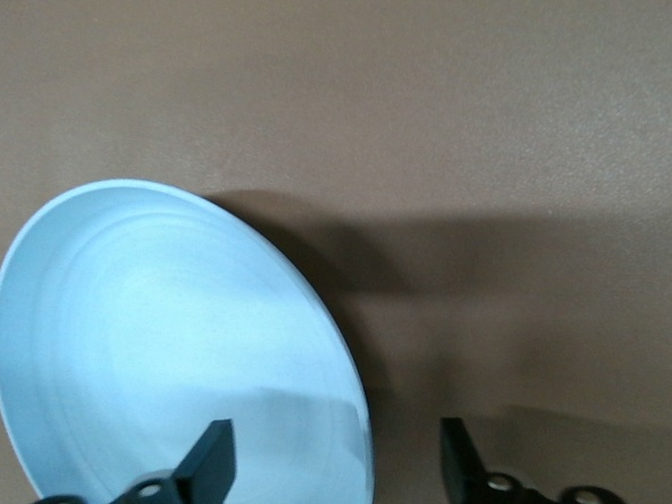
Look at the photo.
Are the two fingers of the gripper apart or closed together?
The gripper fingers are apart.
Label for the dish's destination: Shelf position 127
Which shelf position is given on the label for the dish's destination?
The label gives shelf position 127.
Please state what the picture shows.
The picture shows a pale blue, plate-like dish on a brownish surface, with two black gripper fingers visible at the bottom edge.
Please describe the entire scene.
A round, light blue plate or shallow dish lies on a plain brownish surface at the left of the view. Two dark gripper fingers reach in from the bottom edge, one of them in front of the dish. Soft shadows fall across the surface to the right of the dish.
how should the end effector move to reach the blue plate @ (x=159, y=341), relative to itself
Reply in plain English.
The hand-frame displacement from the fingertips to the blue plate @ (x=159, y=341) is 9.0cm left, 2.1cm up and 5.5cm forward.
